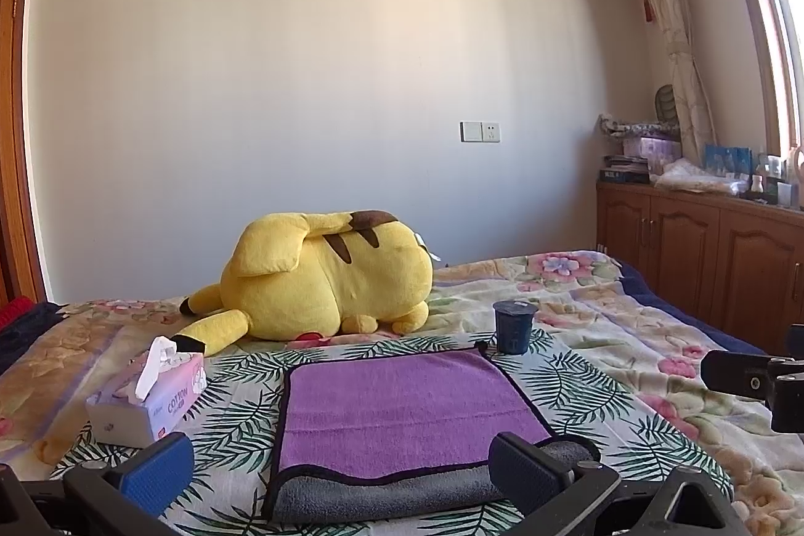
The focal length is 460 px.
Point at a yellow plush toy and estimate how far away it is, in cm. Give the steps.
Location: (345, 272)
Edges: (296, 213), (309, 332)
Apparent size = sqrt((309 - 296)^2 + (332 - 213)^2) = 120 px
Real size: about 20.9 cm
Depth = focal length * real size / apparent size = 460 * 20.9 / 120 = 80.1 cm
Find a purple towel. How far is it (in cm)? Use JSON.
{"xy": [389, 424], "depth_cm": 47.4}
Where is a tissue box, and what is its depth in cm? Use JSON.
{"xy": [119, 421], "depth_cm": 44.0}
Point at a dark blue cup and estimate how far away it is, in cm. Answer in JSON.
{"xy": [512, 316], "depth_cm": 61.5}
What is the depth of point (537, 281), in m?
1.03
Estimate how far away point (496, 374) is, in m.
0.57
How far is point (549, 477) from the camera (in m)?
0.10
